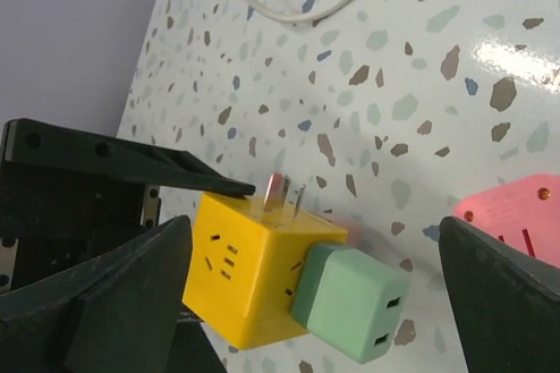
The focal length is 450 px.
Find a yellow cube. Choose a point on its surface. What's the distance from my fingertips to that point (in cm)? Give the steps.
Where the fingertips would meet: pixel (314, 228), depth ~ 14.9 cm
Yellow cube: pixel (249, 252), depth ~ 19.9 cm
Forward = object depth - fingertip depth = 19.9 - 14.9 = 5.0 cm
Right of the fingertips ~ -2.9 cm
Down from the fingertips ~ 1.7 cm
Distance = sqrt(forward**2 + right**2 + down**2) = sqrt(5.0**2 + (-2.9)**2 + 1.7**2) = 6.0 cm
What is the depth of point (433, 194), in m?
0.27
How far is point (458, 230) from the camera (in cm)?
13.0
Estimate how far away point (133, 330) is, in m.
0.10
